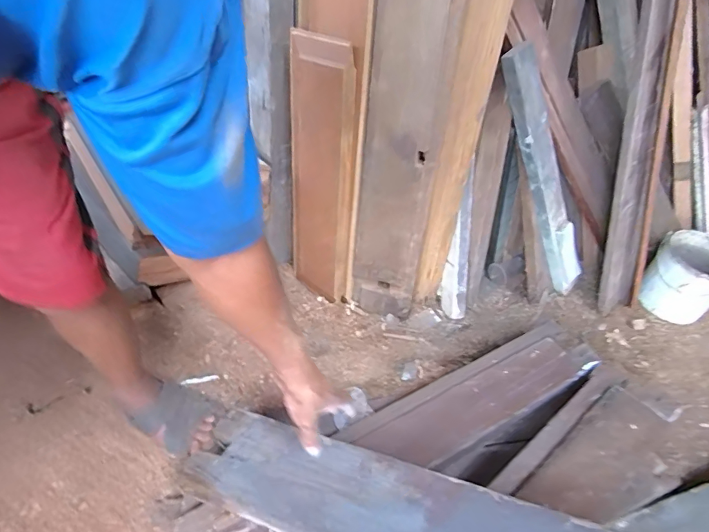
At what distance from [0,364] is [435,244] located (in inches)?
41.41

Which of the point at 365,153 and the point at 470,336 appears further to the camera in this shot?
the point at 470,336

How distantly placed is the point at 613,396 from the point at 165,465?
839 millimetres

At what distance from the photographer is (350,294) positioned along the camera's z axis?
108.7 cm

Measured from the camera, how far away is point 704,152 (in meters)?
1.07

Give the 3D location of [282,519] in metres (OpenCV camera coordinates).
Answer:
(-0.097, 0.351, 0.604)

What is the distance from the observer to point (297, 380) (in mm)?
560

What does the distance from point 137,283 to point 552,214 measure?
992 millimetres

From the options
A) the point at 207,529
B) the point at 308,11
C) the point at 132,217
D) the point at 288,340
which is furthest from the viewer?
the point at 132,217

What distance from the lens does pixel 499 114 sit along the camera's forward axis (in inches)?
34.78

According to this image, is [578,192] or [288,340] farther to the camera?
[578,192]

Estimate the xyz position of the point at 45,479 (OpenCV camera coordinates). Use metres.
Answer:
(-0.544, 0.379, 0.810)

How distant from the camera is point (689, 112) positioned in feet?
3.35

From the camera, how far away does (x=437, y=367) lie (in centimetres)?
97.3

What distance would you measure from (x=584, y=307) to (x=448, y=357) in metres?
0.42

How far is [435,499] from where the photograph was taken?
1.925ft

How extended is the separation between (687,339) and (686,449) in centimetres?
30.6

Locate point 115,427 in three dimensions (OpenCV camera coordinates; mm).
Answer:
(-474, 325, 905)

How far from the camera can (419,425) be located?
788mm

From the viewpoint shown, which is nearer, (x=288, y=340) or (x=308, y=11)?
(x=288, y=340)

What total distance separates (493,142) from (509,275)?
445mm

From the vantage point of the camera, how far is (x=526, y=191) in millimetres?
982

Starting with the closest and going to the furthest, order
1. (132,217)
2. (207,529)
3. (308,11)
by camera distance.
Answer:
1. (207,529)
2. (308,11)
3. (132,217)
